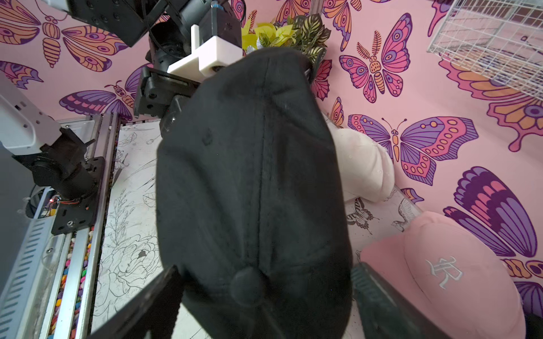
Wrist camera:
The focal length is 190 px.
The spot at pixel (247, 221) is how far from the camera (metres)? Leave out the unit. 0.084
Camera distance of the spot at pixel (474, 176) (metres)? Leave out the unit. 0.399
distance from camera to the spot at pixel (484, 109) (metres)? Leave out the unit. 0.365
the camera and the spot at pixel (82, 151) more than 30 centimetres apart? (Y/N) Y
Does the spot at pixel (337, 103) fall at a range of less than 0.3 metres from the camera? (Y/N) N
